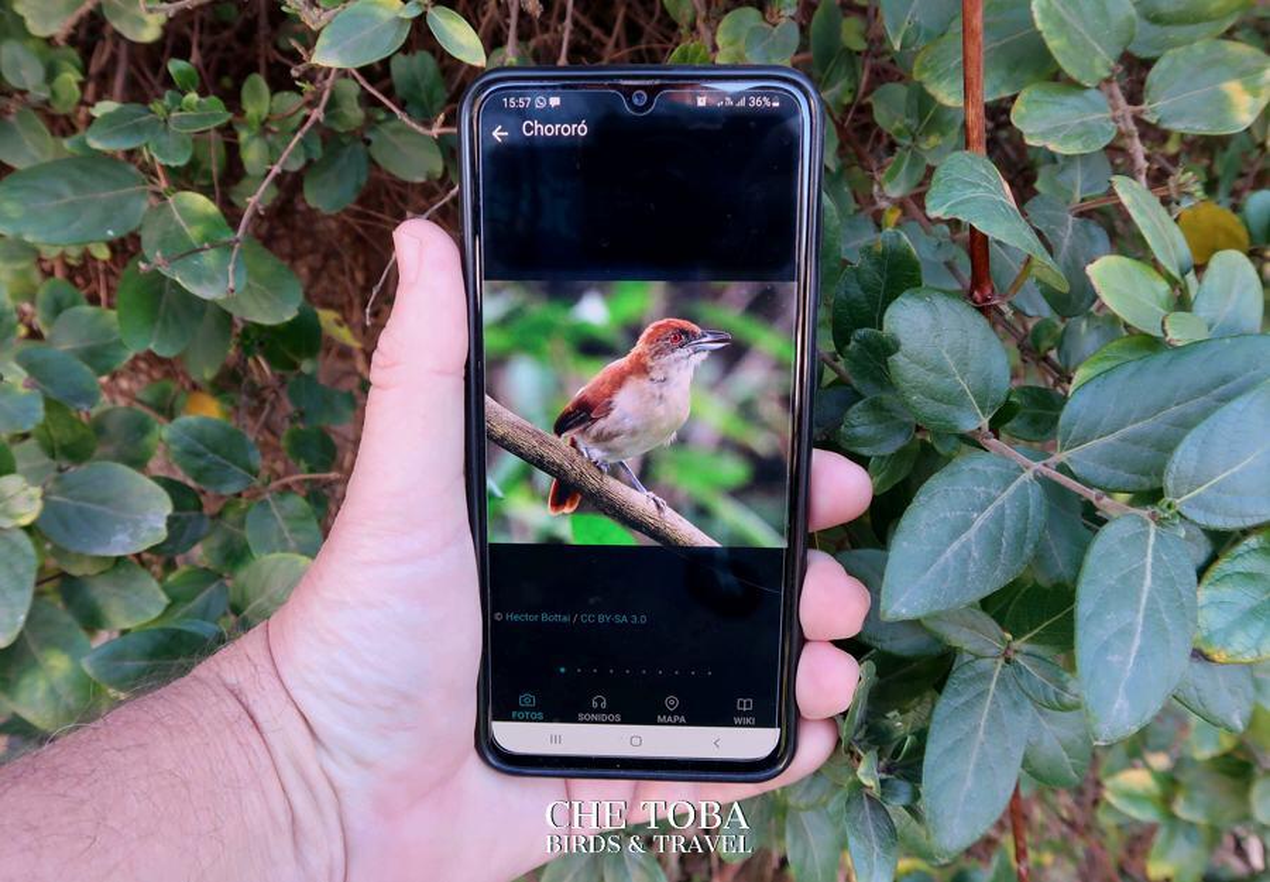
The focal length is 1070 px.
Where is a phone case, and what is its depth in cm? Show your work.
Pixel: (797, 404)
Endpoints: (651, 65), (656, 776)
Apparent size = sqrt((656 - 651)^2 + (776 - 65)^2) = 711 px
True size: about 16.3 cm
Depth = focal length * true size / apparent size = 1070 * 16.3 / 711 = 24.5 cm
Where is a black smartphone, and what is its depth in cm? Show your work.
Pixel: (641, 412)
Endpoints: (635, 774), (641, 68)
Apparent size = sqrt((641 - 635)^2 + (774 - 68)^2) = 706 px
True size: about 16.5 cm
Depth = focal length * true size / apparent size = 1070 * 16.5 / 706 = 25.0 cm
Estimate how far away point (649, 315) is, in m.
0.241
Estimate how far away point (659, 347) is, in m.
0.244
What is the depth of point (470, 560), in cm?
25.7
